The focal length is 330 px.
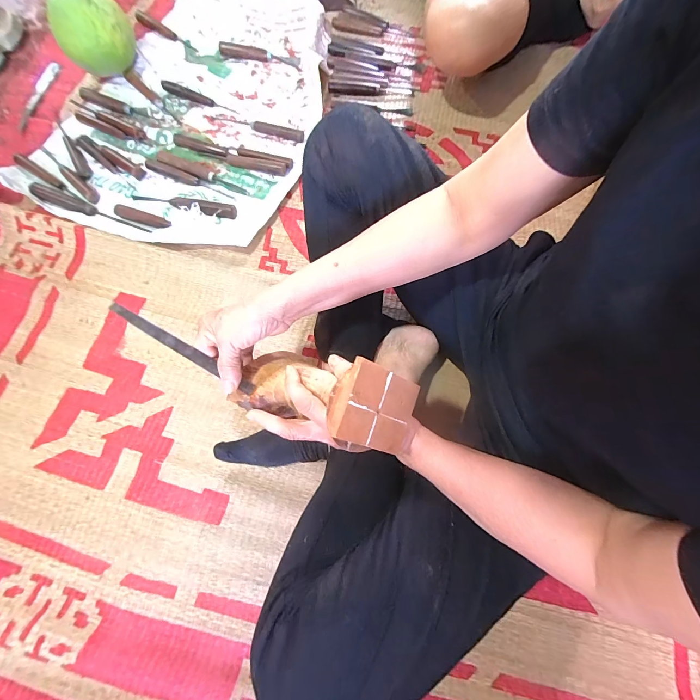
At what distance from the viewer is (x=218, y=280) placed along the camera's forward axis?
0.559 m

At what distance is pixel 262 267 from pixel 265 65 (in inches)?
18.23

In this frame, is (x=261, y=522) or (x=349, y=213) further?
(x=261, y=522)

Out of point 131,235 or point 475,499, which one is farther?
point 131,235

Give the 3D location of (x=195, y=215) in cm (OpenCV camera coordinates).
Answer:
(-23.7, -20.7, 51.2)

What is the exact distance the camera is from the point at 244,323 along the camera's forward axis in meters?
0.329

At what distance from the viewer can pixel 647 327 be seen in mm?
189

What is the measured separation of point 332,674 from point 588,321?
30.0 cm

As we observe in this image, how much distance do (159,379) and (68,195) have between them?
0.382 m

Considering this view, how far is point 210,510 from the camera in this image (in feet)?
1.525

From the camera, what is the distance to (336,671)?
23.1cm

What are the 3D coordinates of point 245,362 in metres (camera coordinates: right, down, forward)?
(-0.123, 0.015, 0.393)

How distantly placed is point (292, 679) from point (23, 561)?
0.442 metres

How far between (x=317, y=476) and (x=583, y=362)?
0.369m

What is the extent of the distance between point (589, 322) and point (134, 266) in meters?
0.633

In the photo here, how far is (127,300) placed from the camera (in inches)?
21.58

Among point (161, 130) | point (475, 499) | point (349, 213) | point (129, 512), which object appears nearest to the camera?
point (475, 499)

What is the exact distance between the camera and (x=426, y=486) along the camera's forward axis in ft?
1.128

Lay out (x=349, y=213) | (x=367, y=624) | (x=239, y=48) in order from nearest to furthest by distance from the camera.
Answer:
1. (x=367, y=624)
2. (x=349, y=213)
3. (x=239, y=48)

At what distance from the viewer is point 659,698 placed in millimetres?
404

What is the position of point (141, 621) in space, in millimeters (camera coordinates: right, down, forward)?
(-266, 347, 425)

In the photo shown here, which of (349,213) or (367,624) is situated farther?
(349,213)

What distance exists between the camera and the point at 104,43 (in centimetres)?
60.9
